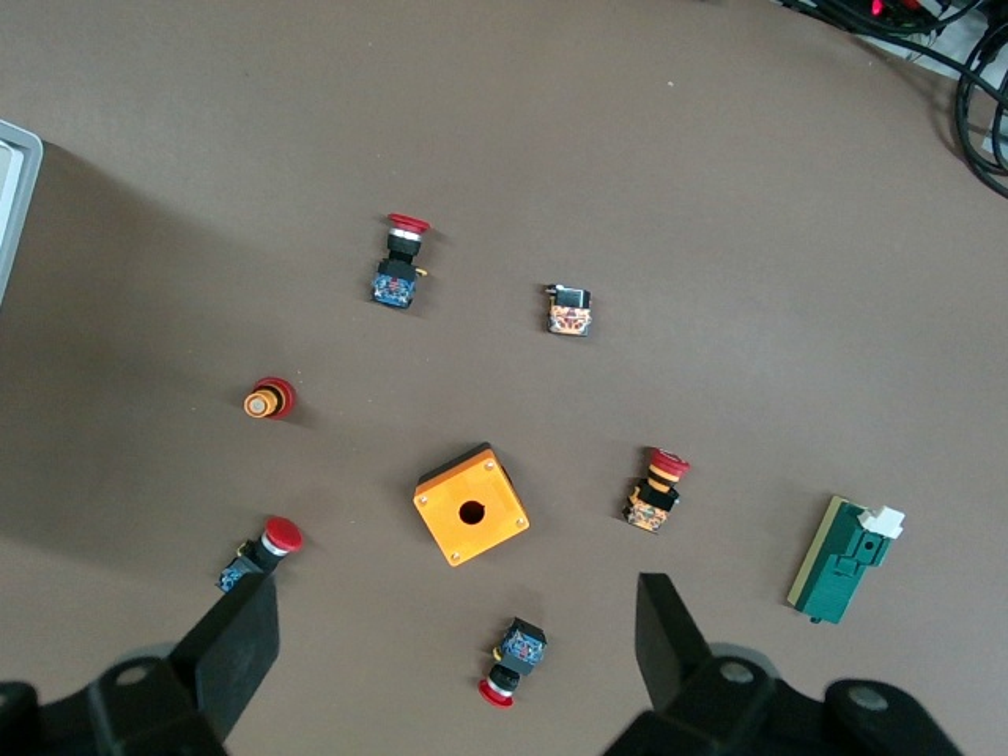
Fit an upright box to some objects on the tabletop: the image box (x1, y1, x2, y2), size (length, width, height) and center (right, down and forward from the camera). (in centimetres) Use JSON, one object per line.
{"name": "small toy figure", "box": [244, 376, 296, 419], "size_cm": [3.1, 3.0, 4.6], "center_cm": [-20.6, 1.8, 54.4]}
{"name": "small toy figure", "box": [624, 449, 690, 532], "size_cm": [7.5, 3.8, 3.4], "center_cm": [14.3, 10.6, 58.5]}
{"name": "small toy figure", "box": [788, 496, 904, 624], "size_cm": [12.8, 5.1, 4.7], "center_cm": [33.3, 17.9, 60.0]}
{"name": "small toy figure", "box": [479, 617, 547, 707], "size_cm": [8.4, 3.9, 2.9], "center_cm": [0.6, 27.7, 59.7]}

